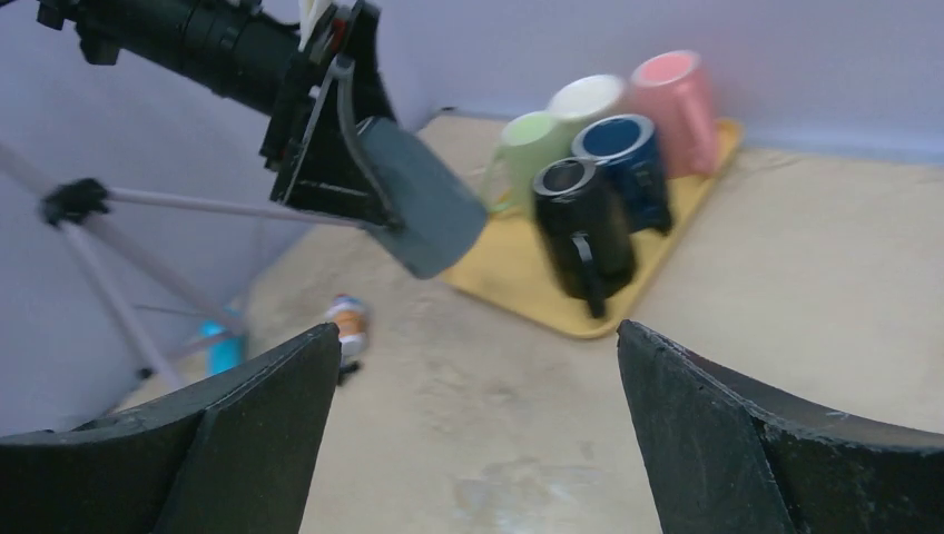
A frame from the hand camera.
1. From the camera's view, is it false that the pink mug is to the left of the gripper? Answer in JSON.
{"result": "yes"}
2. Stitching this image onto the right end of a panorama, would the pink mug sit nearer the stitch line than the far edge? Answer in JSON.
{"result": "no"}
